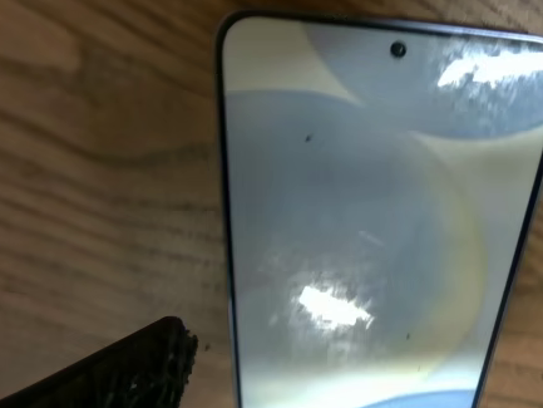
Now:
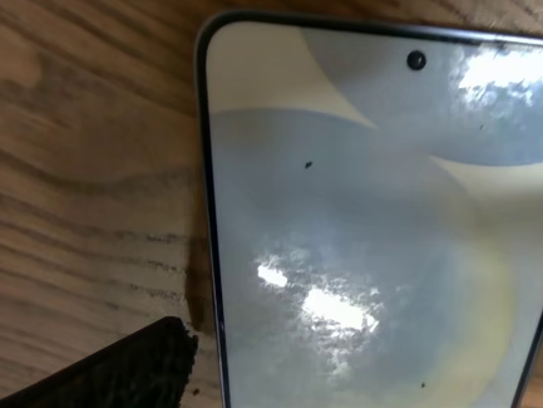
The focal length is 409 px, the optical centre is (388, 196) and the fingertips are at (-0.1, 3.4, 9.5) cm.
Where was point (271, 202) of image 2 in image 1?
[277, 174]
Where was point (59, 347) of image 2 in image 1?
[87, 305]
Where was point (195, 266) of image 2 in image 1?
[209, 232]
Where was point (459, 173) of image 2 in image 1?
[436, 147]
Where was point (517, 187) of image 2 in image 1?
[484, 159]
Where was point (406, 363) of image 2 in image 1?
[394, 318]
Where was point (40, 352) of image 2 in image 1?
[71, 310]
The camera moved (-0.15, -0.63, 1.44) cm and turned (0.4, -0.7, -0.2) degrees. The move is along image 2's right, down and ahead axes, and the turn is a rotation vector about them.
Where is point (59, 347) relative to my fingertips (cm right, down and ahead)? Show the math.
In image 1: (87, 305)
Lens distortion: small
With the camera's turn undone = (87, 305) rotated by (-0.4, 0.7, 0.2) degrees = (94, 306)
Shift in y = 306 − 347 = -41 px
Pixels from centre = 306 − 196 = 110 px
Depth = (focal length × move down − pixels from centre × move ahead) / shift = (409 × (-0.63) − 110 × 1.44) / (-41) = (-257.67 − 158.4) / (-41) = -416.07 / (-41) = 10.1 cm
Right of the camera = (x − centre x) × depth / focal length = (59 − 388) × 10.1 / 409 = -8.1 cm
Down from the camera = (y − centre y) × depth / focal length = (347 − 196) × 10.1 / 409 = 3.7 cm
Offset = (right, down, depth) − fingertips = (-8.1, 3.7, 10.1) − (-0.1, 3.4, 9.5) = (-8.0, 0.3, 0.6) cm
If I closed now, would that point be between the fingertips? no
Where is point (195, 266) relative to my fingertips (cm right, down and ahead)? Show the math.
In image 1: (209, 232)
Lens distortion: small
With the camera's turn undone = (209, 232) rotated by (-0.4, 0.7, 0.2) degrees = (215, 234)
Shift in y = 234 − 266 = -32 px
Pixels from centre = 234 − 196 = 38 px
Depth = (focal length × move down − pixels from centre × move ahead) / shift = (409 × (-0.63) − 38 × 1.44) / (-32) = (-257.67 − 54.72) / (-32) = -312.39 / (-32) = 9.8 cm
Right of the camera = (x − centre x) × depth / focal length = (195 − 388) × 9.8 / 409 = -4.6 cm
Down from the camera = (y − centre y) × depth / focal length = (266 − 196) × 9.8 / 409 = 1.7 cm
Offset = (right, down, depth) − fingertips = (-4.6, 1.7, 9.8) − (-0.1, 3.4, 9.5) = (-4.5, -1.7, 0.3) cm
If I closed now, would that point be between the fingertips? maybe
